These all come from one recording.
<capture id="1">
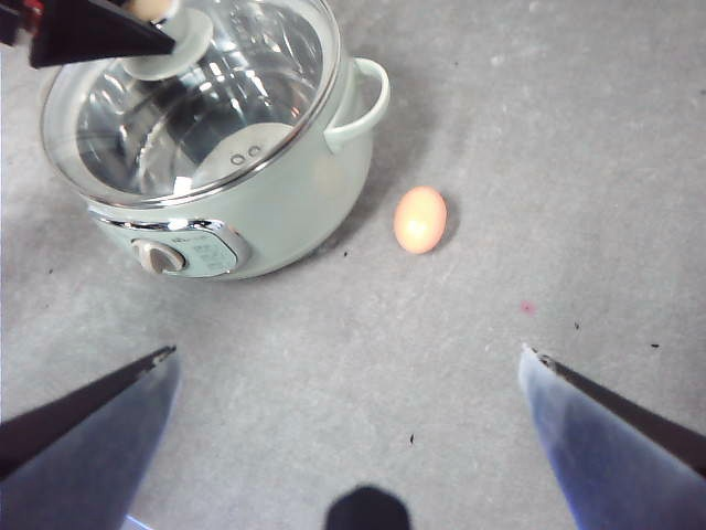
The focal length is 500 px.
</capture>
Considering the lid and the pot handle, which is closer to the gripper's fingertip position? The pot handle.
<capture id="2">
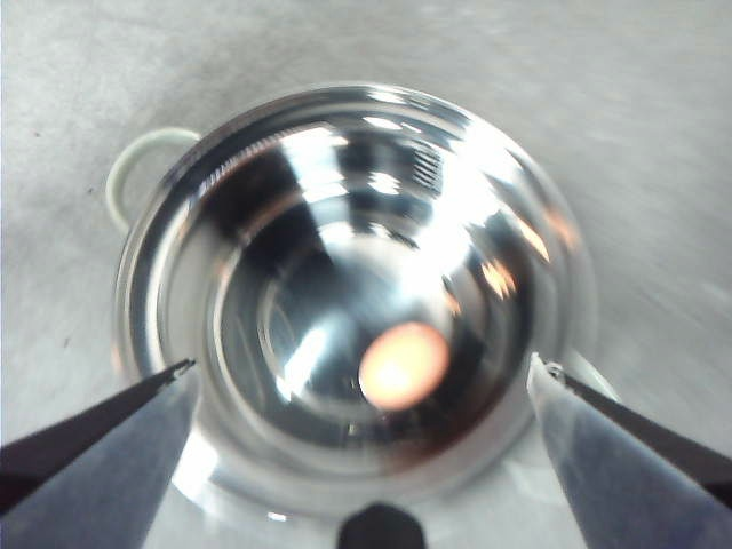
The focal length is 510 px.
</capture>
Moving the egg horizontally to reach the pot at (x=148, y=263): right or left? Left.
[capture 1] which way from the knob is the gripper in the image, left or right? Right.
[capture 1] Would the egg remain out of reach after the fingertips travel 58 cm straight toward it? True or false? False.
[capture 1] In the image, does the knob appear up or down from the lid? Down.
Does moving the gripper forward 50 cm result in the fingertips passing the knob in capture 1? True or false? True.
